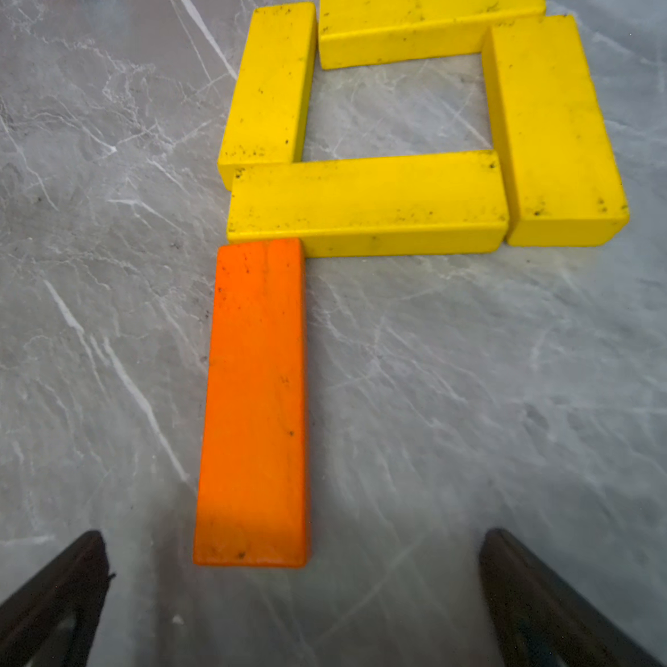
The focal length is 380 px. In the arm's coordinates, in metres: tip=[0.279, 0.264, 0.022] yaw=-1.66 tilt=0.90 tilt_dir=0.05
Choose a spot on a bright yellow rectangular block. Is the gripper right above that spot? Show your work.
Bright yellow rectangular block: pixel (268, 110)
Spot straight below the gripper: (295, 551)
Offset right in the picture ~ -0.011 m
Offset up in the picture ~ 0.144 m
Picture right, in the arm's axes = (cos(yaw), sin(yaw)) = (cos(-1.66), sin(-1.66)) = (-0.089, -0.996)
Picture up, in the arm's axes = (-sin(yaw), cos(yaw)) = (0.996, -0.089)
Move = offset right * picture right + offset up * picture up = -0.011 * (-0.089, -0.996) + 0.144 * (0.996, -0.089) = (0.144, -0.002) m
Goal = tip + move = (0.279, 0.264) + (0.144, -0.002) = (0.423, 0.262) m
Length of the move = sqrt(0.144**2 + (-0.002)**2) = 0.144 m
Lined up (within 0.02 m)? 0.144 >= 0.02, so no
